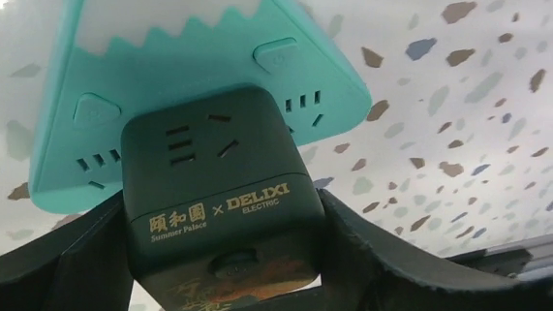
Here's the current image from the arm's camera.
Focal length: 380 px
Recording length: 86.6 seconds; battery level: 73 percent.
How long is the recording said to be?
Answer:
86.6 seconds
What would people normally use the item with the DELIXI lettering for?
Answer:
Plugging in electrical devices
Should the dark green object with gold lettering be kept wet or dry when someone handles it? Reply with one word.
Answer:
Dry
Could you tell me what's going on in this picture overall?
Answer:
A dark green electrical socket block with gold lettering sits between black gripper fingers at the bottom of the view. Behind it is a teal piece with slots and a zigzag edge, on a pale surface speckled with brown and grey chips.
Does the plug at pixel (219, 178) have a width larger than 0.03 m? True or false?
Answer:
True.
